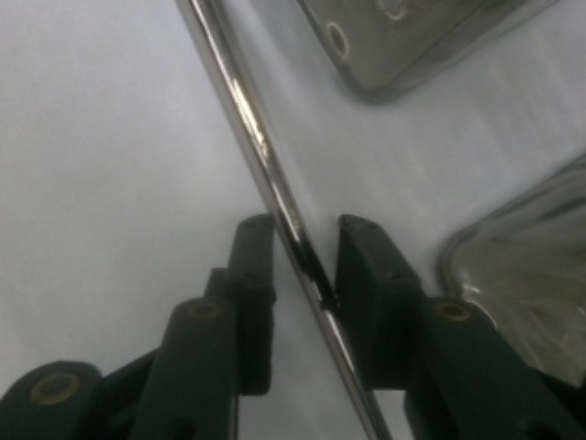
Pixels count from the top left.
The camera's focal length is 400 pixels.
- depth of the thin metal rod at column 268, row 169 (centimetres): 10.9
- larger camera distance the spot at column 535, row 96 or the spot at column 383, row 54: spot at column 535, row 96
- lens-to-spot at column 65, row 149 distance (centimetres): 10.3
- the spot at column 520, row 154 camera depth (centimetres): 11.8
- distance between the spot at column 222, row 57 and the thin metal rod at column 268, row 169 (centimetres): 3.3
